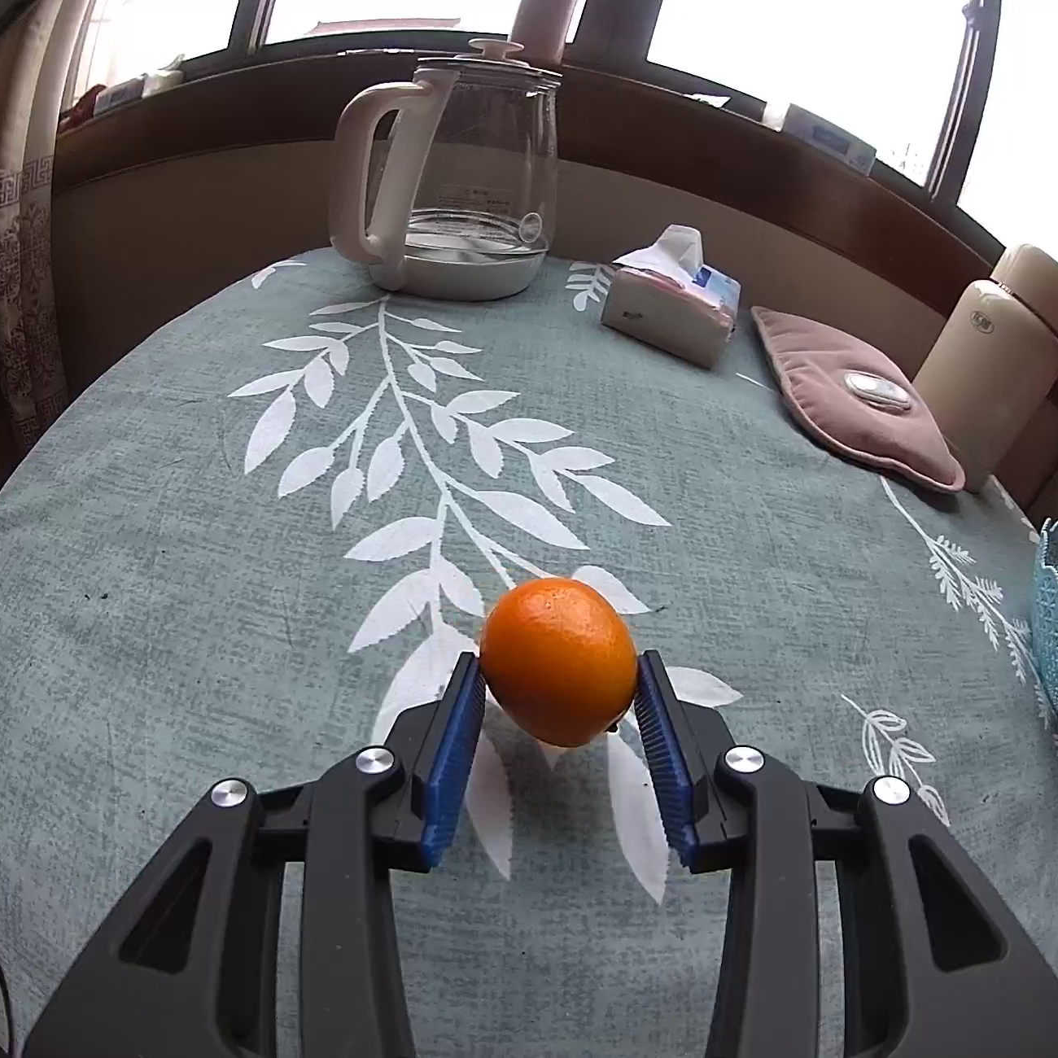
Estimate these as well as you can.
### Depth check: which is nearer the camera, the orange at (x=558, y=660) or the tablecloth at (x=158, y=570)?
the orange

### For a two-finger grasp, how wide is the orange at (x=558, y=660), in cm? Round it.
3 centimeters

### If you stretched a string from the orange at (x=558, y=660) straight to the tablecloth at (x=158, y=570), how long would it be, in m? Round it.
0.14 meters

